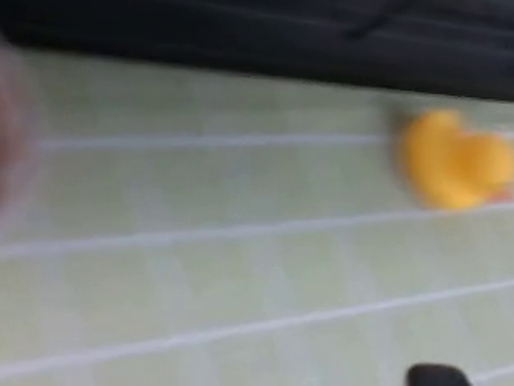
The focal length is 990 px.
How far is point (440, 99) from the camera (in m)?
0.531
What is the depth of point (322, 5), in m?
0.458
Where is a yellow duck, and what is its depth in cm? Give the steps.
Pixel: (458, 169)
Edge pixels: (435, 207), (472, 132)
Apparent span = sqrt((472 - 435)^2 + (207 - 132)^2) = 84 px
True span: about 4.0 cm
Depth = focal length * true span / apparent span = 990 * 4.0 / 84 = 47.1 cm
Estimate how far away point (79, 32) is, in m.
0.375
